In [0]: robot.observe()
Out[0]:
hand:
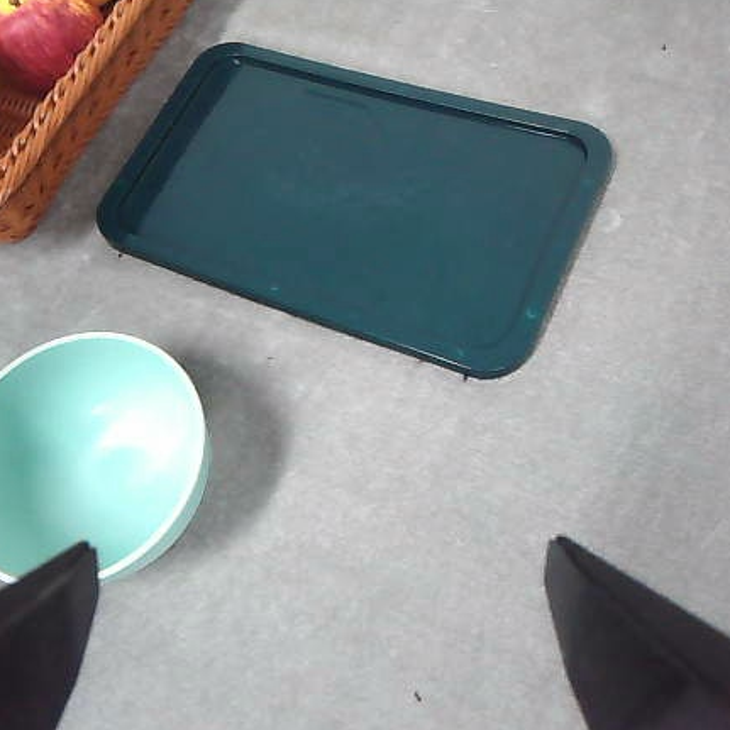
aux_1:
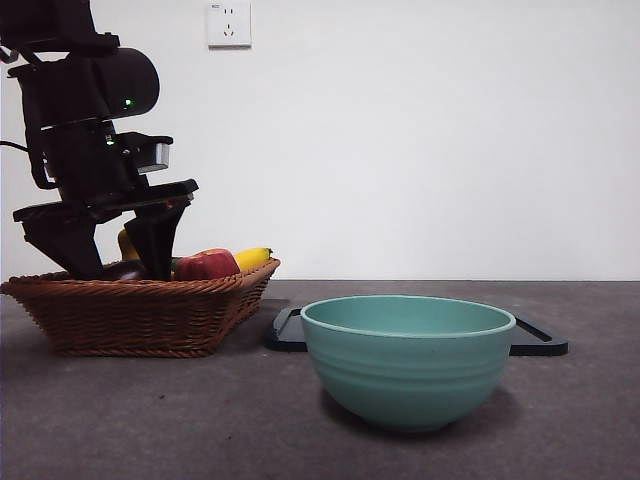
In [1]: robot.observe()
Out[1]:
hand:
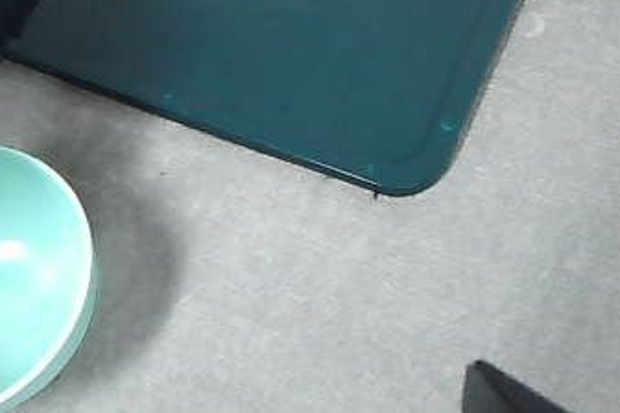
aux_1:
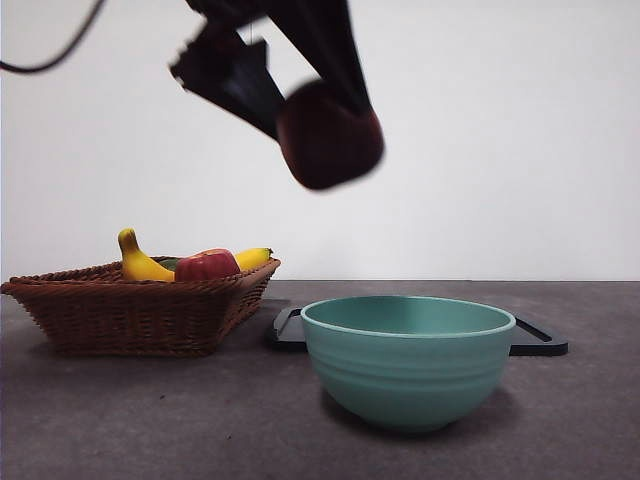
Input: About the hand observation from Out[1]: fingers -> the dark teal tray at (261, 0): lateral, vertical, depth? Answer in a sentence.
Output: It needs 2.2 cm to the right, 0.7 cm up and 34.0 cm forward.
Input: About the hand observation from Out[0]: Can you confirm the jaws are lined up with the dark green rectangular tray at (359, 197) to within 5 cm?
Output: Yes.
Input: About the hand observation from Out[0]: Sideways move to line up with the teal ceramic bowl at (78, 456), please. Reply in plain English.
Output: Roughly 12.7 cm to the left for the teal ceramic bowl at (78, 456).
